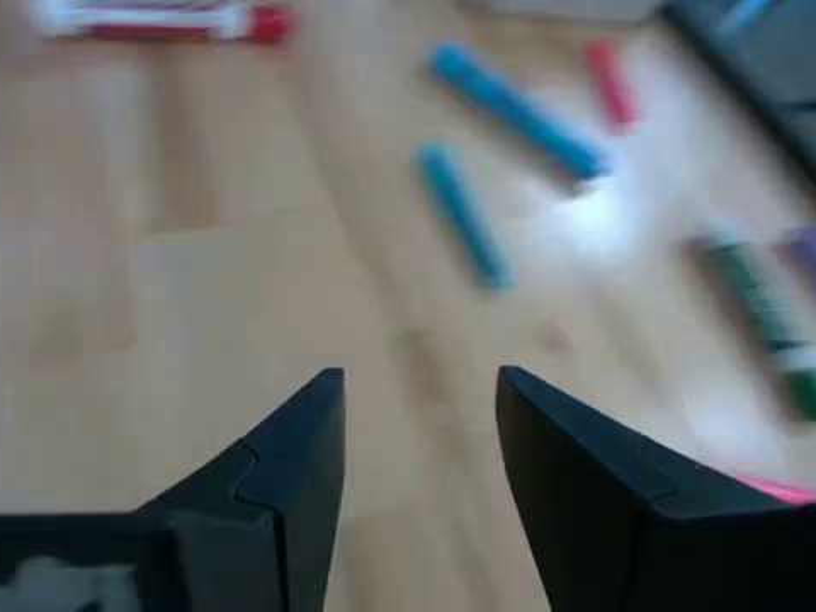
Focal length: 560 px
* **the blue marker @ x=459, y=68 offset left or right:** right 3.6 cm
* **EE-frame vertical error the blue marker @ x=459, y=68:** up 6.9 cm
